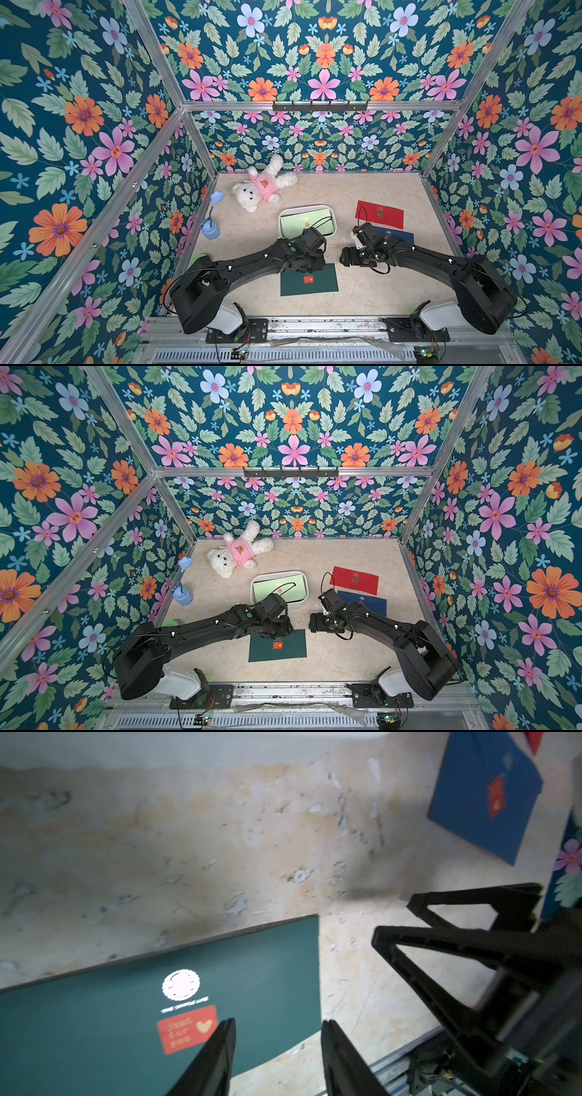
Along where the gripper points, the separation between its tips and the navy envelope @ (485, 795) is 20.9 centimeters.
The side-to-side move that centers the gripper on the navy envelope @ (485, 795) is 23.9 centimeters right.
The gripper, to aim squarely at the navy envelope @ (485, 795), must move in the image up.
